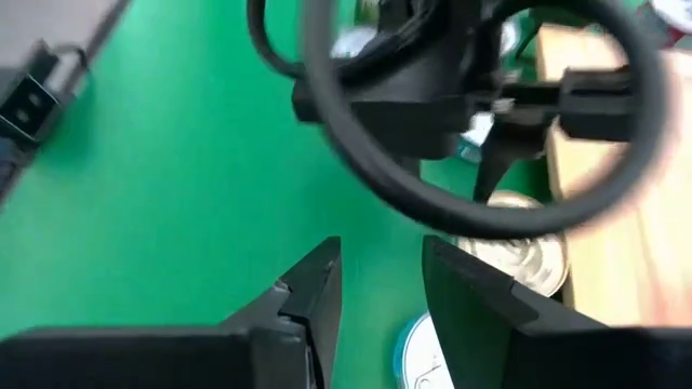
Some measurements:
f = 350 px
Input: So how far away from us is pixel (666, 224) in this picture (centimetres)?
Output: 28.7 centimetres
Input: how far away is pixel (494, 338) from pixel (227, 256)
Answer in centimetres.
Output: 25.4 centimetres
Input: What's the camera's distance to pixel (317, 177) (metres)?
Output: 0.322 metres
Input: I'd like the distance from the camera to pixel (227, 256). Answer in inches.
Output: 11.2 inches
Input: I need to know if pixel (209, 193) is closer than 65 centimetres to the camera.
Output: yes
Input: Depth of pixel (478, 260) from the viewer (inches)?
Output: 3.4 inches
